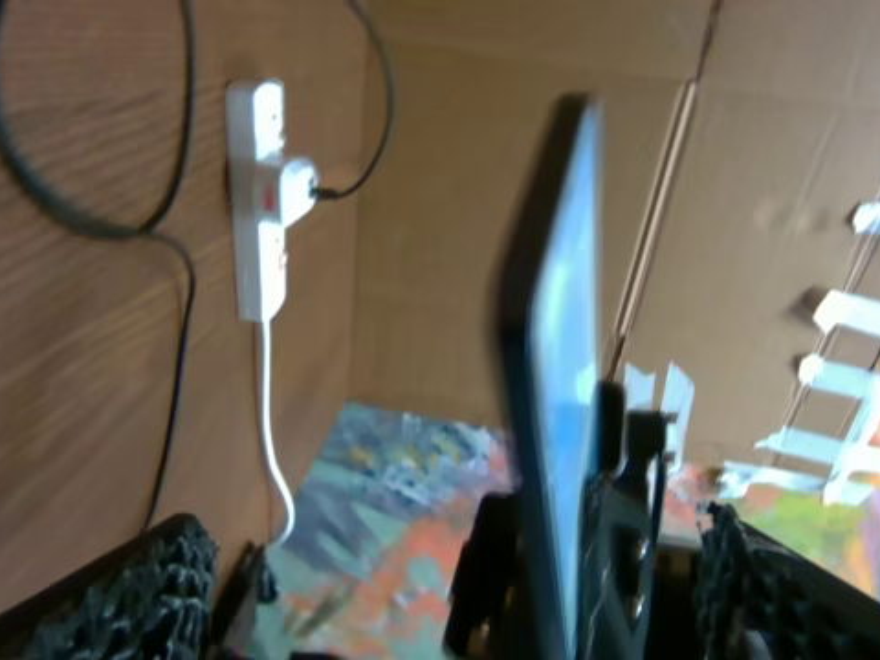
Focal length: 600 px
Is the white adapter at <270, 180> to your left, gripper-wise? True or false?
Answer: true
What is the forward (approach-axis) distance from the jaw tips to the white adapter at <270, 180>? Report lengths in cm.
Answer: 40.4 centimetres
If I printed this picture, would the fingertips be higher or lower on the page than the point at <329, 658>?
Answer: higher
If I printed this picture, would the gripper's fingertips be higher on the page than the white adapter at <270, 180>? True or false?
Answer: false
